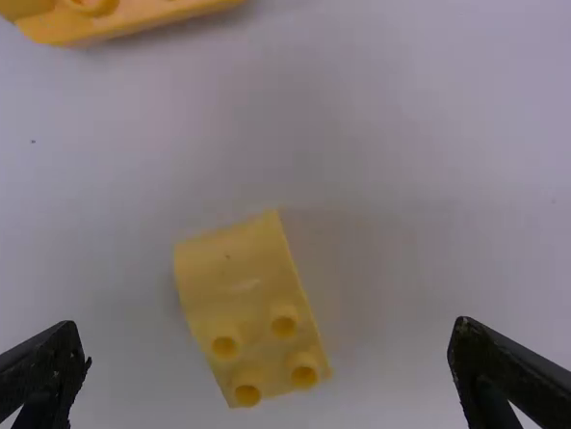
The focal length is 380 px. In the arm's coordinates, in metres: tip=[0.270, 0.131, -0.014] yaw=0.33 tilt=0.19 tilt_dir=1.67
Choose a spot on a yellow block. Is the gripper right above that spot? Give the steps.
Yellow block: pixel (253, 313)
Going straight down, the gripper lands at: (266, 335)
Offset right in the image ~ -0.003 m
Offset up in the image ~ 0.006 m
Image right, in the arm's axes = (cos(yaw), sin(yaw)) = (cos(0.33), sin(0.33)) = (0.946, 0.324)
Image up, in the arm's axes = (-sin(yaw), cos(yaw)) = (-0.324, 0.946)
Move = offset right * image right + offset up * image up = -0.003 * (0.946, 0.324) + 0.006 * (-0.324, 0.946) = (-0.005, 0.005) m
New position = tip + move = (0.270, 0.131) + (-0.005, 0.005) = (0.265, 0.136) m
Distance to move = sqrt((-0.005)**2 + 0.005**2) = 0.007 m
Lined up (within 0.02 m)? 0.007 < 0.02, so yes
